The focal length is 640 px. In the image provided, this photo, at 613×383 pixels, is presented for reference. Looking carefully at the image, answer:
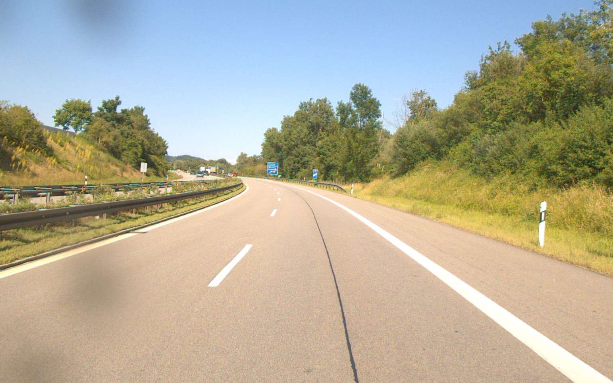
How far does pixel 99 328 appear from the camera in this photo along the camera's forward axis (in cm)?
675

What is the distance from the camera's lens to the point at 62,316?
7.30 metres

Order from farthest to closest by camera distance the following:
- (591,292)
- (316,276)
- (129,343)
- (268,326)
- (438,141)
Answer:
(438,141) → (316,276) → (591,292) → (268,326) → (129,343)

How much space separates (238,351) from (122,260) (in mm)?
7114

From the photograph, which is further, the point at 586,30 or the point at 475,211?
the point at 475,211

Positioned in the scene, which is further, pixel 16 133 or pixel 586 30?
pixel 16 133

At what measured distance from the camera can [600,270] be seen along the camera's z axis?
10.9 metres

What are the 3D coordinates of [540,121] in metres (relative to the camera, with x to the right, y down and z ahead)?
(13.88, -3.97, 37.44)

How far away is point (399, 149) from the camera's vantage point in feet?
206

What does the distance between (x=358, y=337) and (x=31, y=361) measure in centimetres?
291

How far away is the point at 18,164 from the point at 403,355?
193 ft

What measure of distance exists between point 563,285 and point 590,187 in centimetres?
1477

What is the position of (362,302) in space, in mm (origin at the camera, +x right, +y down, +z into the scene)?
(702, 1326, 8042)

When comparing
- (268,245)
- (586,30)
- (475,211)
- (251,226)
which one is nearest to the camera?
(268,245)

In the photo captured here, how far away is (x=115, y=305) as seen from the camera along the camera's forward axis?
795 cm

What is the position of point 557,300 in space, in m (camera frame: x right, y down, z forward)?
(3.19, 1.32, 8.06)

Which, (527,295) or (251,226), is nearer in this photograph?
(527,295)

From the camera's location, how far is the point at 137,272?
1069 cm

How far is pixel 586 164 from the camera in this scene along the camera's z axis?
79.7 ft

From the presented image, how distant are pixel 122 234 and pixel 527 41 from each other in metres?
35.7

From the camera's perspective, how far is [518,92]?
3925 cm

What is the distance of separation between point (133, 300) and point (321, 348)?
11.3ft

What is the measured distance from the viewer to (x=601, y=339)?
19.9 feet
